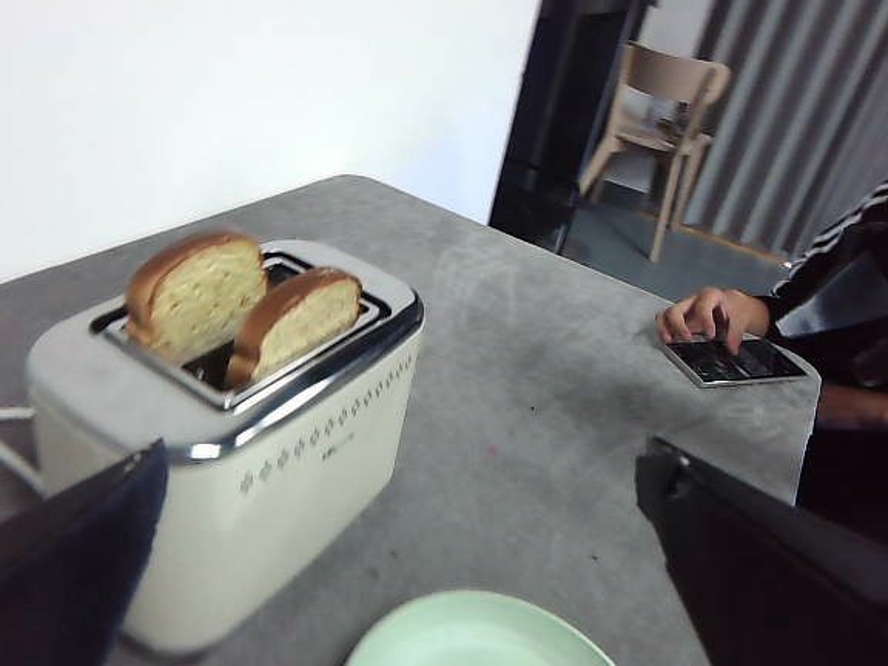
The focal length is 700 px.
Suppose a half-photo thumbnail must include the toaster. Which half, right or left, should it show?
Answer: left
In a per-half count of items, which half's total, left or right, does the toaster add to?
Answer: left
